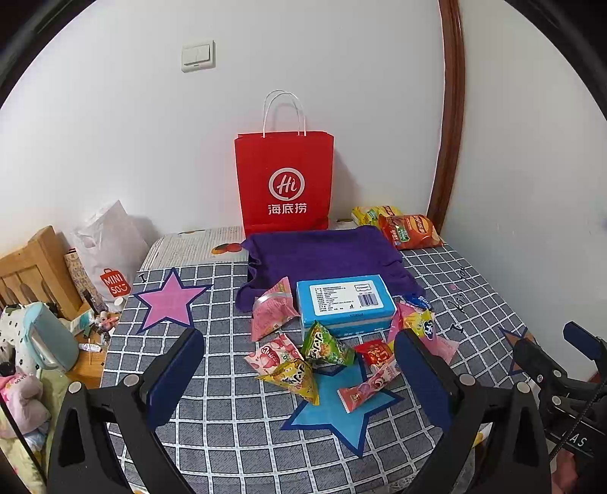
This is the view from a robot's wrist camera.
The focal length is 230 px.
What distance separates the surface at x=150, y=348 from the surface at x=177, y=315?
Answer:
0.089m
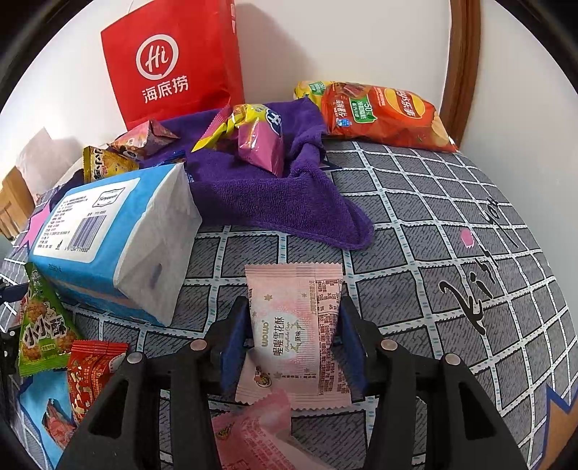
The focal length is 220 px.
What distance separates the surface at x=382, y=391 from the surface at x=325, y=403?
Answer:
0.038m
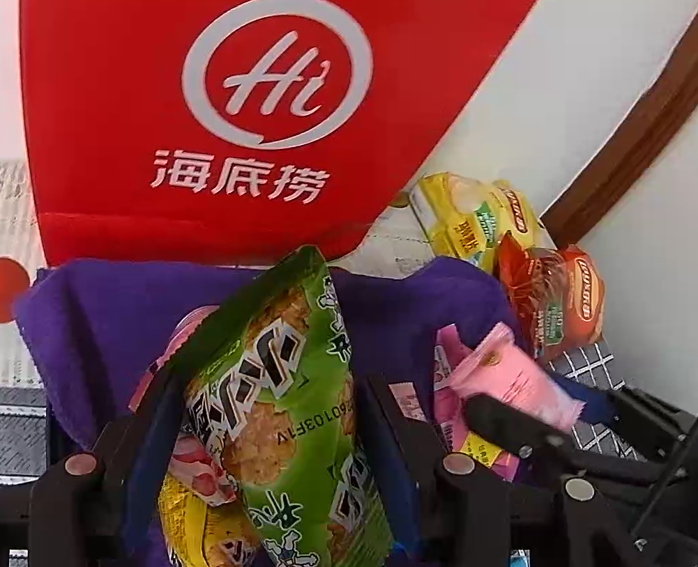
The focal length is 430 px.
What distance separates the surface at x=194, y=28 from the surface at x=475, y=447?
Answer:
0.270m
